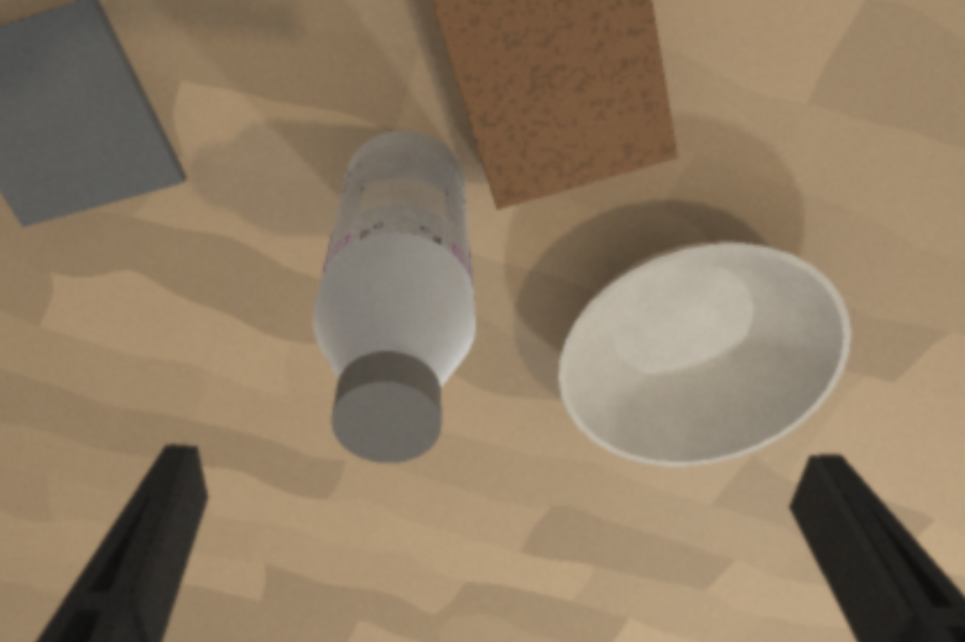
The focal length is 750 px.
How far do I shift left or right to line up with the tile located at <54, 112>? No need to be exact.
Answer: Left by 16 cm.
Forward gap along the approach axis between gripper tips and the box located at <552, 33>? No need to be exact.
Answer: 19 cm.
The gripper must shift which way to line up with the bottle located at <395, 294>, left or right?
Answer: Left.
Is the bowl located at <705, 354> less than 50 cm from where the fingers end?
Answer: Yes.
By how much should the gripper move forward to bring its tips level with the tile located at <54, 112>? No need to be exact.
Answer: 21 cm.
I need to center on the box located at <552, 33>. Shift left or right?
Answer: Right.
